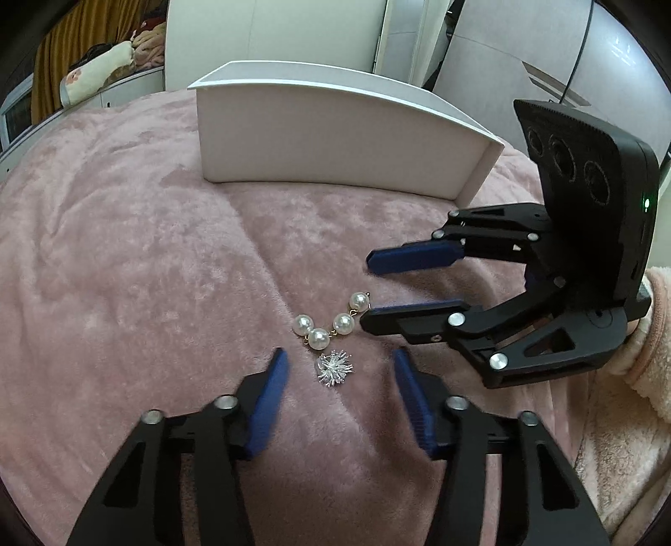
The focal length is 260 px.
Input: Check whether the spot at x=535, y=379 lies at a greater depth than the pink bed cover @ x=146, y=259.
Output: No
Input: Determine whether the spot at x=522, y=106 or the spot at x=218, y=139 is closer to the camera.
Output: The spot at x=522, y=106 is closest.
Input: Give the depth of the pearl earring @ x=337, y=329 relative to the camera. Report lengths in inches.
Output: 5.5 inches, roughly.
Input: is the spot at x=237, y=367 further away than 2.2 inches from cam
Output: Yes
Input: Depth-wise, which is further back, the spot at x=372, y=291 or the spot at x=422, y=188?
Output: The spot at x=422, y=188 is the more distant one.
